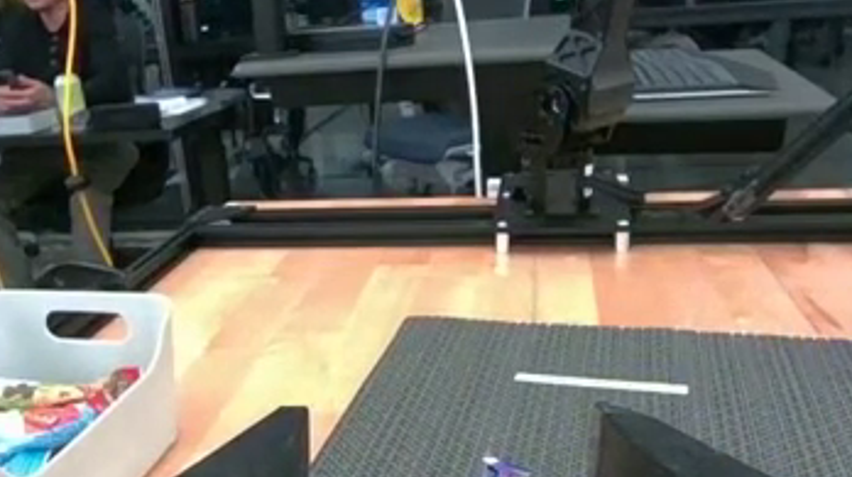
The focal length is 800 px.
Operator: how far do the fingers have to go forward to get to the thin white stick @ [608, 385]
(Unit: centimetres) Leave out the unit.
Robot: 35.0
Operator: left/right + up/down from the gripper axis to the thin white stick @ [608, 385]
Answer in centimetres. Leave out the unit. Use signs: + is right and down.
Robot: [14.0, 16.0]
